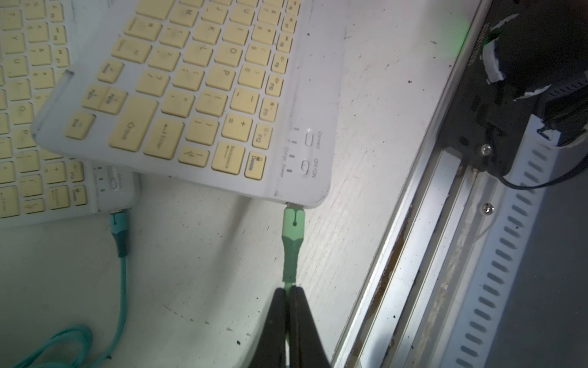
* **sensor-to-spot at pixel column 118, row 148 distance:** 3.8 inches
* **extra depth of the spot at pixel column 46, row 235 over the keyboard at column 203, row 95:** 1.8 inches
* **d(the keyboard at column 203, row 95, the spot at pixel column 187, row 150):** 1.2 inches
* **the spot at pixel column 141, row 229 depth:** 6.3 inches
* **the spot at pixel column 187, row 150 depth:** 4.0 inches
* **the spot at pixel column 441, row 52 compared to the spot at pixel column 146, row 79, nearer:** The spot at pixel column 146, row 79
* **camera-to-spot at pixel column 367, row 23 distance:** 7.3 inches
